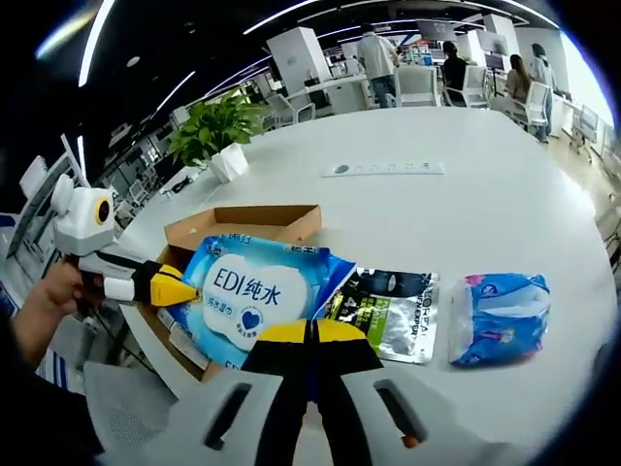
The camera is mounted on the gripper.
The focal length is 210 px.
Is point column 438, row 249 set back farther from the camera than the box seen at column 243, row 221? No
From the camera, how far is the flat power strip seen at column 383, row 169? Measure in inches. 17.5 in
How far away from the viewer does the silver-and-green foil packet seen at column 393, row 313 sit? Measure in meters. 0.220 m
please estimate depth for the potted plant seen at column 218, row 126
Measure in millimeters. 593 mm
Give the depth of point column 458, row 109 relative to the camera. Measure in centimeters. 60.6 cm
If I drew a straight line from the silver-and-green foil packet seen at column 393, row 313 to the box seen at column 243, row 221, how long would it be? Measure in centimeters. 35.9 cm
